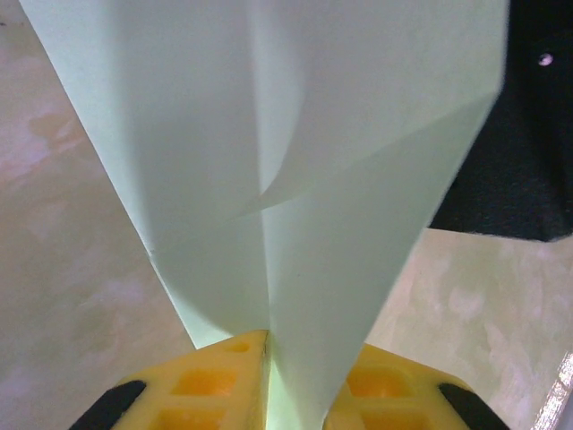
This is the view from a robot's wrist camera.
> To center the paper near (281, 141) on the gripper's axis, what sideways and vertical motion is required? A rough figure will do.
left: 0.00 meters; up: 0.05 meters
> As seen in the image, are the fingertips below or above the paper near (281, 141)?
below
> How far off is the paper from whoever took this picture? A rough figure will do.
~0.08 meters
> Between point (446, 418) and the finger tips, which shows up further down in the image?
point (446, 418)
